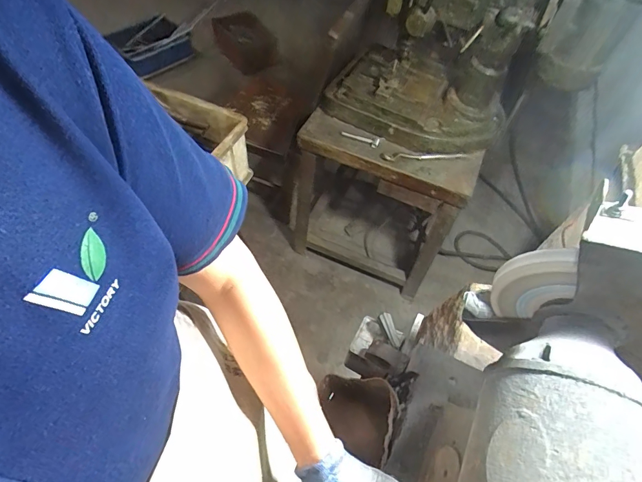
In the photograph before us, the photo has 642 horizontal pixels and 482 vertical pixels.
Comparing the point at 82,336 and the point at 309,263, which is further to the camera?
the point at 309,263

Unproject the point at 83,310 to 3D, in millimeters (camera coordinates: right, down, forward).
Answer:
(-118, 35, 190)

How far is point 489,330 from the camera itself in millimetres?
524

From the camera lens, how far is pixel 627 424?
0.31 m

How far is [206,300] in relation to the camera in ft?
1.25

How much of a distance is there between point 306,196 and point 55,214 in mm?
1263

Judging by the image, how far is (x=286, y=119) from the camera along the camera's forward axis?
4.549 ft

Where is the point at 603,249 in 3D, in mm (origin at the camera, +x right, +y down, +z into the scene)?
(263, 8, 354)

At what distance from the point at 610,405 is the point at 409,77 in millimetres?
1169

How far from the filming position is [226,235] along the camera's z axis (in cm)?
31.0

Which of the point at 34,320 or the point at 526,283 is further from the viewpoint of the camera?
the point at 526,283

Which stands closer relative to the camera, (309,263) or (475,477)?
(475,477)

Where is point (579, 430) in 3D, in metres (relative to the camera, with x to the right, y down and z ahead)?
(0.211, 0.154, 0.310)

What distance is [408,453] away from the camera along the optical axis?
20.86 inches

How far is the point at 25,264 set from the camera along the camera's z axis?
0.538 ft

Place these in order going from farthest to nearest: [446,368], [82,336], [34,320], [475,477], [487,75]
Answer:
[487,75] > [446,368] > [475,477] > [82,336] > [34,320]

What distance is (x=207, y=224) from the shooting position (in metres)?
0.29

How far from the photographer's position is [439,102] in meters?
1.09

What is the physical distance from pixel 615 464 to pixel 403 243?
1.49 m

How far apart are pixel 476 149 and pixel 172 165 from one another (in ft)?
3.44

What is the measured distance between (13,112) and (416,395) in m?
0.58

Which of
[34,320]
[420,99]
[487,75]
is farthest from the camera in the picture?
[420,99]

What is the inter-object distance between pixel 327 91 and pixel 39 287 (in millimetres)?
1051
